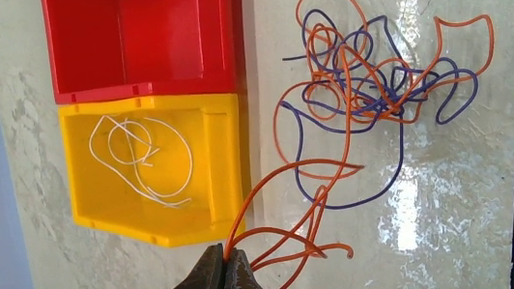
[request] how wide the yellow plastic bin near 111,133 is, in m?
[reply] About 0.119 meters.
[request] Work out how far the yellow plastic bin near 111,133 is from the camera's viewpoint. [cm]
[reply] Roughly 39.6 centimeters.
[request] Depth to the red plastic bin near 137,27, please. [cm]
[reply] Roughly 38.3 centimeters from the viewpoint.
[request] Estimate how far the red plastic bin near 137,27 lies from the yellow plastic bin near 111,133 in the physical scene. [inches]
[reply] Straight line: 4.4 inches.
